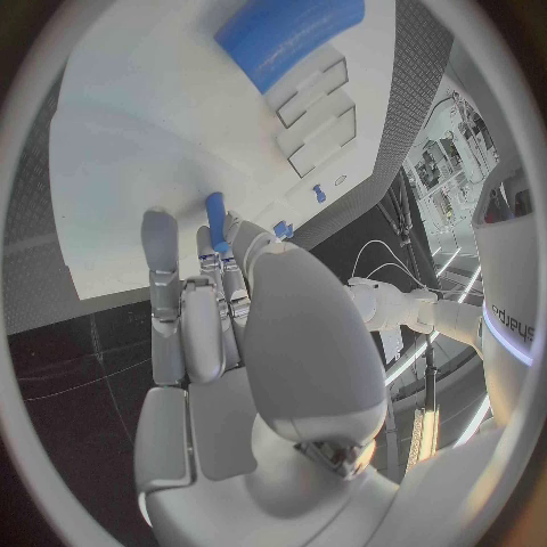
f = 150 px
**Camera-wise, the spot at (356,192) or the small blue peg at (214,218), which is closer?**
The small blue peg at (214,218)

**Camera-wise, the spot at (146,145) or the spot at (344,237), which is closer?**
The spot at (146,145)

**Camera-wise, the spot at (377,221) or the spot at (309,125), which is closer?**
The spot at (309,125)

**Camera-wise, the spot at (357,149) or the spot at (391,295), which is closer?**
The spot at (357,149)

